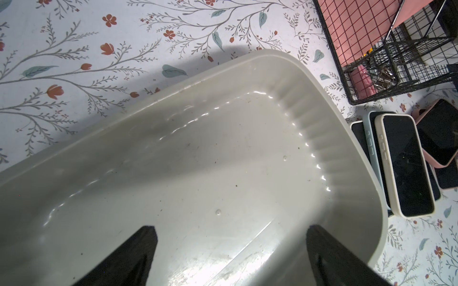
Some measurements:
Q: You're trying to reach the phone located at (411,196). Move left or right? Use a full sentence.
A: From the hand's current position, the phone located at (411,196) is to the right.
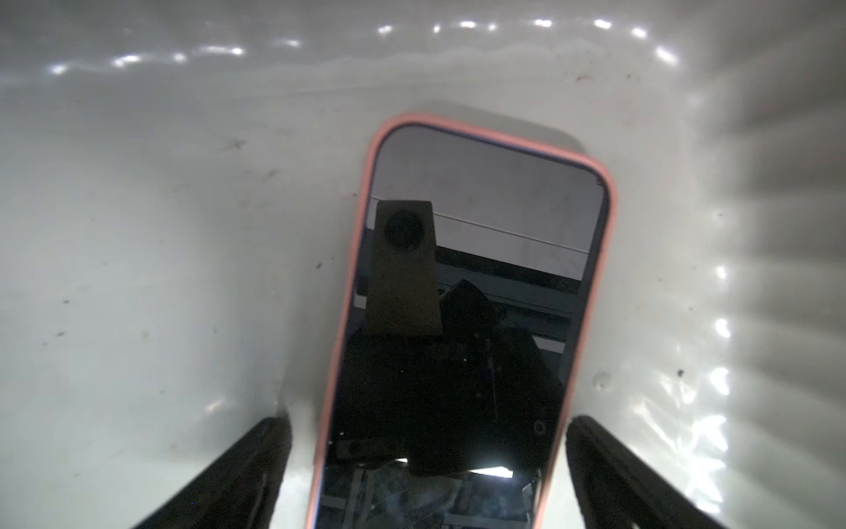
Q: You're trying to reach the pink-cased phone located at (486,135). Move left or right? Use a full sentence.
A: From the hand's current position, the pink-cased phone located at (486,135) is to the right.
